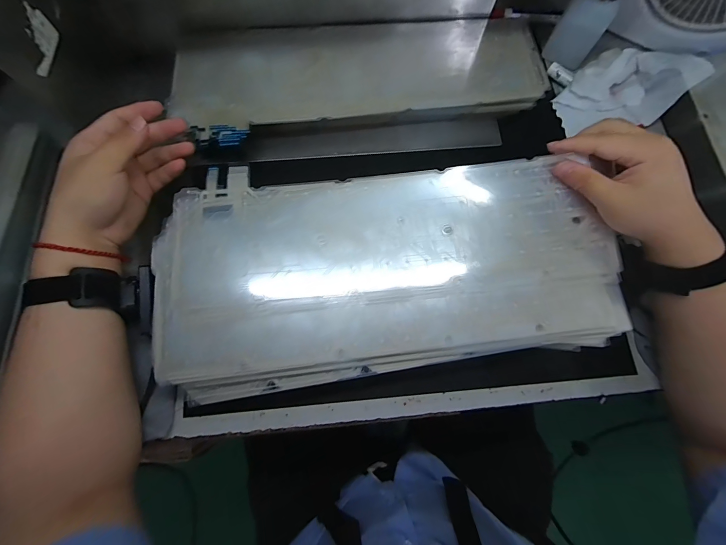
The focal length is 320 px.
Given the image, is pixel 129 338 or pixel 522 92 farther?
pixel 522 92

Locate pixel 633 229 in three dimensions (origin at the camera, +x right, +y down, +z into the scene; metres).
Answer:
(0.248, -0.039, 0.297)

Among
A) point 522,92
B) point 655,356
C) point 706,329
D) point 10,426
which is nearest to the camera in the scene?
point 10,426

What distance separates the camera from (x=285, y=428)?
33.2 centimetres

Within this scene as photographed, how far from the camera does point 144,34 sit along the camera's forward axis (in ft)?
1.39

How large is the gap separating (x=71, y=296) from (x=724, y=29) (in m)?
0.79

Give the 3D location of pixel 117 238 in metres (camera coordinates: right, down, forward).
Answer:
(-0.241, -0.033, 0.319)

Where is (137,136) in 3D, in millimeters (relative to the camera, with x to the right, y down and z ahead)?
(-208, -126, 299)

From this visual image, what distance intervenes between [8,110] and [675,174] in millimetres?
643

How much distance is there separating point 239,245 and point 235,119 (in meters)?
0.16

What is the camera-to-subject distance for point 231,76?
0.41 m

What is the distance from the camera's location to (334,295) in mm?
309

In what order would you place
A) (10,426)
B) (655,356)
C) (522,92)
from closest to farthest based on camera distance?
(10,426) → (655,356) → (522,92)

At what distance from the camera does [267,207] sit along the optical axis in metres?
0.33

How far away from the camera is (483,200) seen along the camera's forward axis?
0.33 metres

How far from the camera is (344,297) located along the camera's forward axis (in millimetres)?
310

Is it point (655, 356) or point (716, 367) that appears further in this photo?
point (655, 356)

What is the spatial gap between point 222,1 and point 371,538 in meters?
0.66

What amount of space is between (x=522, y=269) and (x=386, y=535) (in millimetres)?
342

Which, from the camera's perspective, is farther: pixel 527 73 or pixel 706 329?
pixel 527 73

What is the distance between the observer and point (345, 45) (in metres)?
0.44

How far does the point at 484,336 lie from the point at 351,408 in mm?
154

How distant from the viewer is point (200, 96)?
0.39 metres
